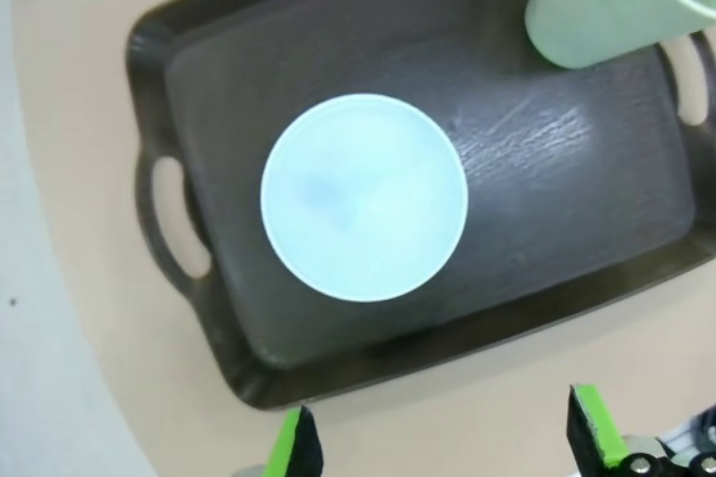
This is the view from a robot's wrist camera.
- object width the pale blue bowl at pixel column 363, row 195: 0.12 metres
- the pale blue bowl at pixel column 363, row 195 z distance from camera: 0.26 metres
